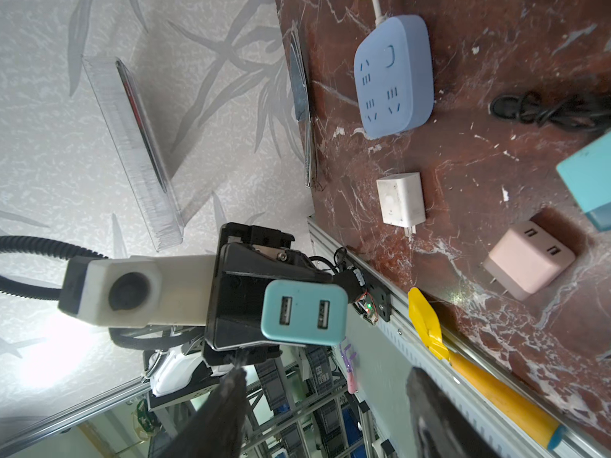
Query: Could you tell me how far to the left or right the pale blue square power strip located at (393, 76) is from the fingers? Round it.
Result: 3 inches right.
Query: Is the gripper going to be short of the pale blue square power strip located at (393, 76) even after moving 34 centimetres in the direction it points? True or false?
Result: False.
